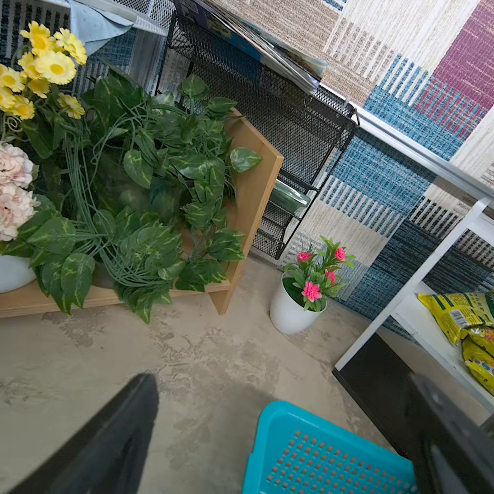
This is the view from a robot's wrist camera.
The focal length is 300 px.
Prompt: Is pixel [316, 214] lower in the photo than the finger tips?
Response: No.

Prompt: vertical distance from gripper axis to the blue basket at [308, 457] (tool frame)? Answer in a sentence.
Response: The vertical component of the blue basket at [308, 457]'s offset from the gripper axis, in the wrist image, is 29.1 cm down.

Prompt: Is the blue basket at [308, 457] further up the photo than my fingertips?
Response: No.

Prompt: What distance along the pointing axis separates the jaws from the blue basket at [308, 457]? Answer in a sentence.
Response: The forward distance from the fingertips along the gripper's pointing direction to the blue basket at [308, 457] is 12.6 cm.

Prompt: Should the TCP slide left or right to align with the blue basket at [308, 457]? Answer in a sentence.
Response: Relative to my fingers, the blue basket at [308, 457] is on my right.

